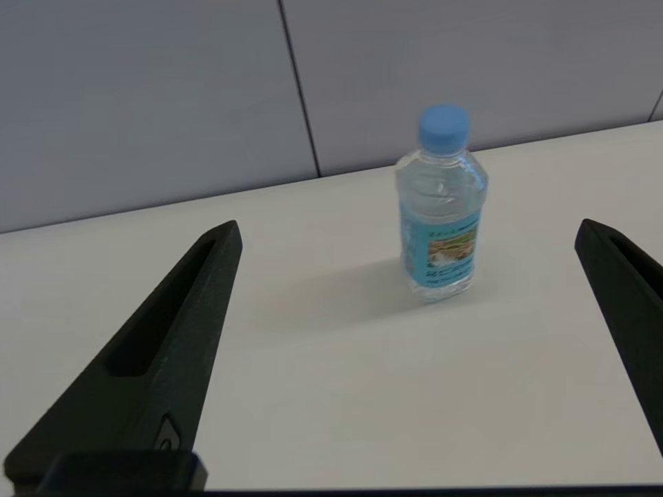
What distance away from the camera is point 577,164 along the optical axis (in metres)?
0.478

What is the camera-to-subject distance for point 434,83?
1.455 ft

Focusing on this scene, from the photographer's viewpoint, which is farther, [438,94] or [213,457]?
[438,94]

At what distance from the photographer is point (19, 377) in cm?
41.8

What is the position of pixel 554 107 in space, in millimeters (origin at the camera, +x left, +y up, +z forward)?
(-253, 160, 479)

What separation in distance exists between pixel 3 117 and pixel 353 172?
1.101 feet

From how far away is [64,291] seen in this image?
474 millimetres

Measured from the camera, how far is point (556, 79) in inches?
17.71

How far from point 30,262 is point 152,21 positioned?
0.961 feet

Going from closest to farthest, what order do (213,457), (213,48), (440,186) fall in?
(440,186)
(213,457)
(213,48)

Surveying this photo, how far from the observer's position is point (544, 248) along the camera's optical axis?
0.412 metres

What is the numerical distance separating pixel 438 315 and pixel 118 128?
0.353 meters

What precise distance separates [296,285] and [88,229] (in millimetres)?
262

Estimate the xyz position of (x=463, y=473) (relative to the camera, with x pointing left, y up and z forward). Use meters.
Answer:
(-0.094, -0.160, 0.304)

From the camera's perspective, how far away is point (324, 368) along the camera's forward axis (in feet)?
1.226

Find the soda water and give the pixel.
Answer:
(442,207)

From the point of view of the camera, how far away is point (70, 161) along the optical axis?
47.9 centimetres

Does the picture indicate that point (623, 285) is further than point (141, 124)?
No
